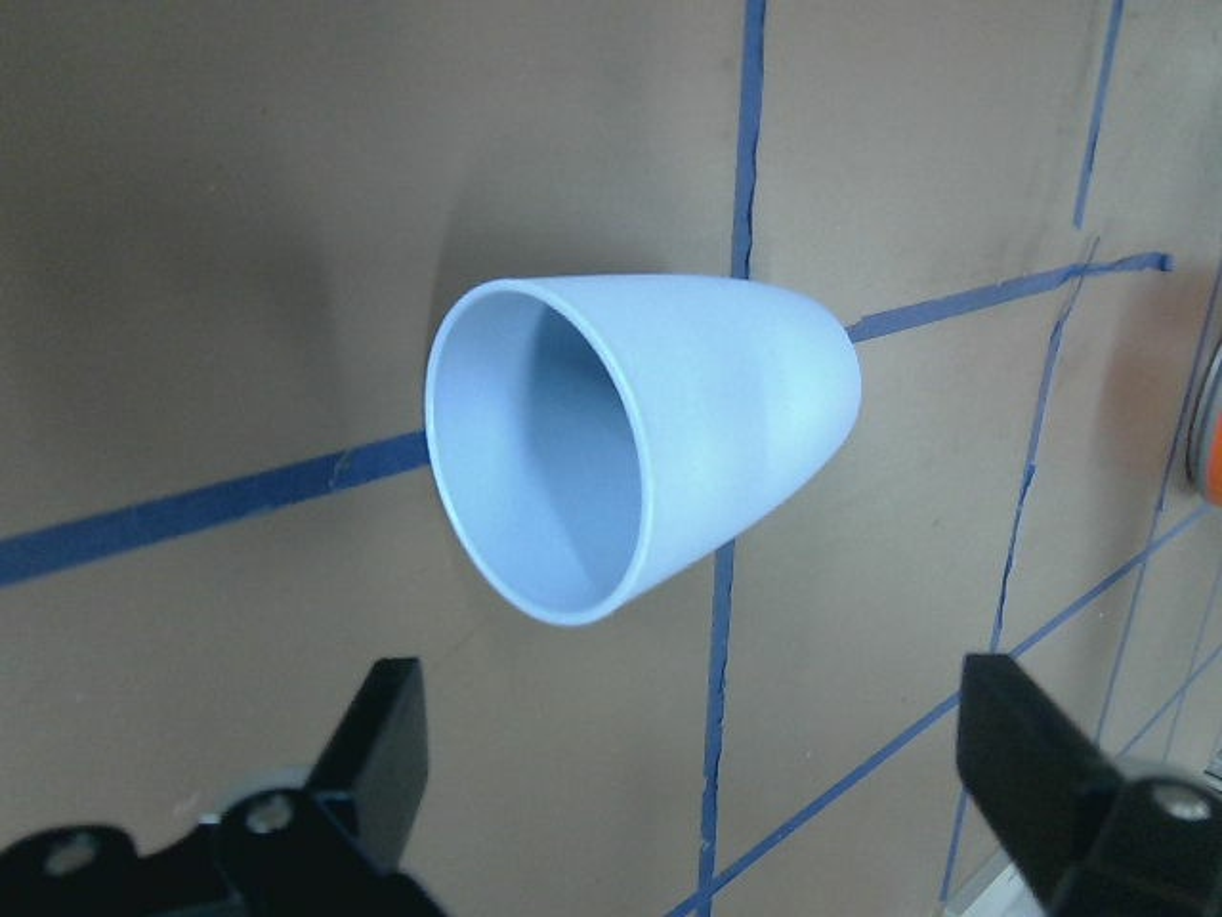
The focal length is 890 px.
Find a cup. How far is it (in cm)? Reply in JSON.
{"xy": [596, 488], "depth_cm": 24.5}
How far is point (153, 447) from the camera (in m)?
0.189
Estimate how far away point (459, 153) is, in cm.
21.5
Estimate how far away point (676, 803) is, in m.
0.357
